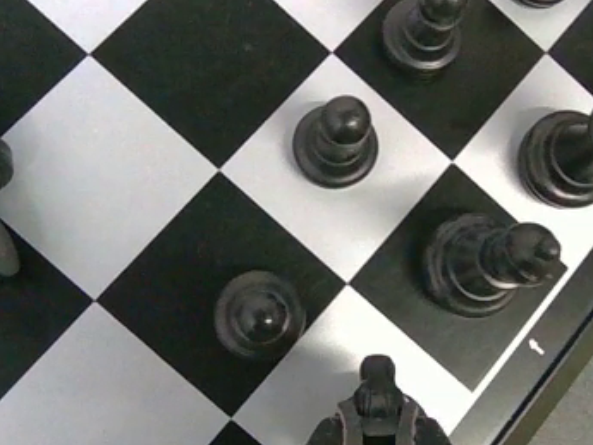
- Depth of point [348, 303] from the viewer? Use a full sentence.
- Point [348, 303] has a depth from the camera of 12.4 centimetres.
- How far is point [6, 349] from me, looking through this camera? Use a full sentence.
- The camera's distance to point [6, 349] comes out to 12.0 centimetres.
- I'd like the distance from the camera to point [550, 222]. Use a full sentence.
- Judging by eye, point [550, 222] is 12.9 centimetres from the camera.
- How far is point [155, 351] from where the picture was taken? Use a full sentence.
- Point [155, 351] sits 12.1 centimetres from the camera.
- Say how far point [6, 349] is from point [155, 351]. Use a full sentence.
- The distance of point [6, 349] from point [155, 351] is about 2.4 centimetres.
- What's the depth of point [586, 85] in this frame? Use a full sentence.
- The camera's distance to point [586, 85] comes out to 13.3 centimetres.
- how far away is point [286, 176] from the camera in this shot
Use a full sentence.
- The camera depth at point [286, 176] is 12.7 centimetres.
